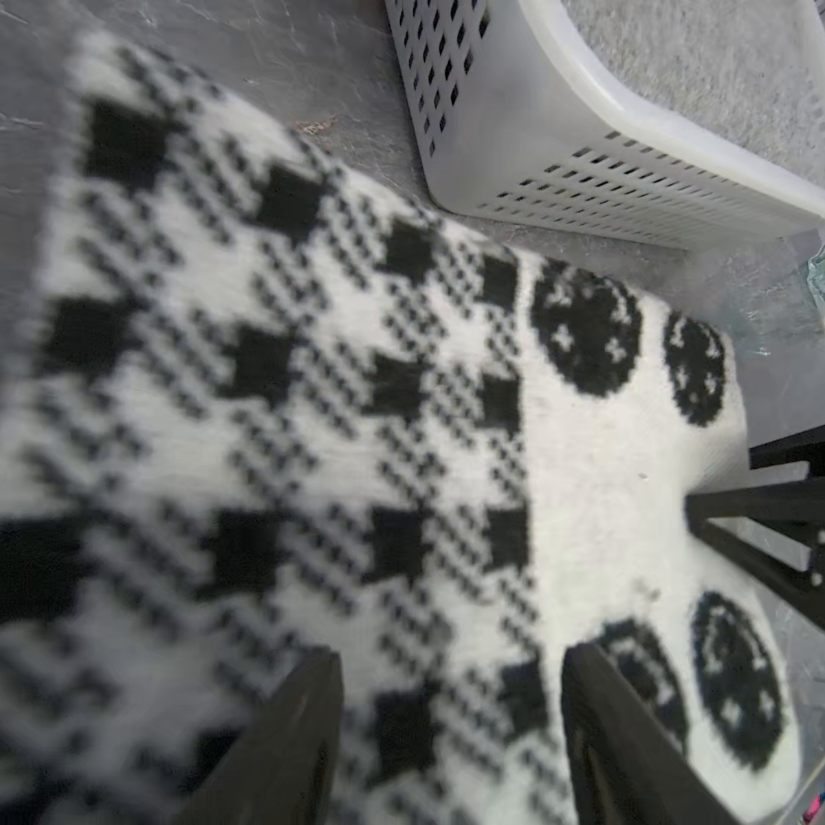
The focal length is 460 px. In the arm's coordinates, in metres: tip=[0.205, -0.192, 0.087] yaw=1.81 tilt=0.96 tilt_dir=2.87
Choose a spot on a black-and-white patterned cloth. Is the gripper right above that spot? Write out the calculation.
Black-and-white patterned cloth: at (345, 427)
Where the gripper would land: (325, 635)
Gap right in the picture ≈ -0.002 m
Gap up in the picture ≈ 0.061 m
Picture right, in the arm's axes = (cos(yaw), sin(yaw)) = (cos(1.81), sin(1.81)) = (-0.237, 0.972)
Picture up, in the arm's axes = (-sin(yaw), cos(yaw)) = (-0.972, -0.237)
Move = gap right × picture right + gap up × picture up = -0.002 × (-0.237, 0.972) + 0.061 × (-0.972, -0.237) = (-0.059, -0.016) m
Goal = tip + move = (0.205, -0.192) + (-0.059, -0.016) = (0.146, -0.208) m
Distance to move = √((-0.059)² + (-0.016)²) = 0.061 m
Lined up (within 0.02 m)? 0.061 ≥ 0.02, so no
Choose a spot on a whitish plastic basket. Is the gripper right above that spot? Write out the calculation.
Whitish plastic basket: at (542, 144)
Where the gripper would land: (325, 635)
Gap right in the picture ≈ 0.039 m
Gap up in the picture ≈ 0.148 m
Picture right, in the arm's axes = (cos(yaw), sin(yaw)) = (cos(1.81), sin(1.81)) = (-0.237, 0.972)
Picture up, in the arm's axes = (-sin(yaw), cos(yaw)) = (-0.972, -0.237)
Move = gap right × picture right + gap up × picture up = 0.039 × (-0.237, 0.972) + 0.148 × (-0.972, -0.237) = (-0.153, 0.003) m
Goal = tip + move = (0.205, -0.192) + (-0.153, 0.003) = (0.052, -0.189) m
Distance to move = √((-0.153)² + 0.003²) = 0.153 m
Lined up (within 0.02 m)? 0.153 ≥ 0.02, so no
